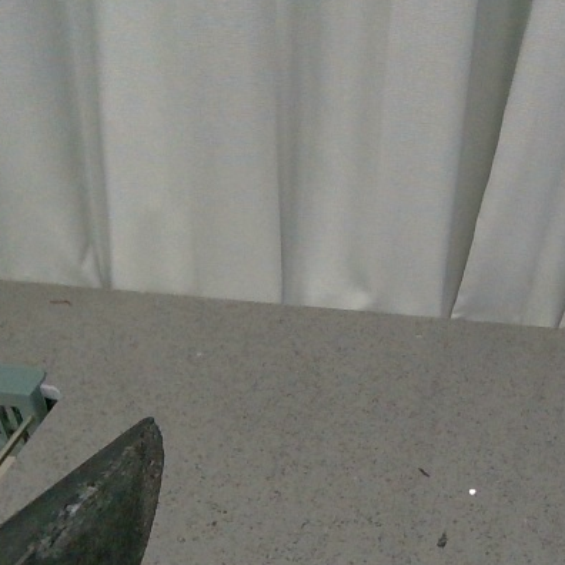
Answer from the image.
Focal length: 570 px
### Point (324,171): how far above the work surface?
15.4cm

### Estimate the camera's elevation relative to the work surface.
34.7cm

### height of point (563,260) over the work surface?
8.0cm

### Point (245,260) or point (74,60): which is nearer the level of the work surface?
point (245,260)

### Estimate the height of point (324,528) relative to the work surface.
0.0cm

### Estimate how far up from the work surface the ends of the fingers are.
27.3cm

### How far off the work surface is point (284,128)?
19.4cm

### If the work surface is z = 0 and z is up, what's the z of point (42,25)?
27.2cm

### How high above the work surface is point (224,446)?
0.0cm

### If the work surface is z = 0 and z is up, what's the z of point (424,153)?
18.5cm

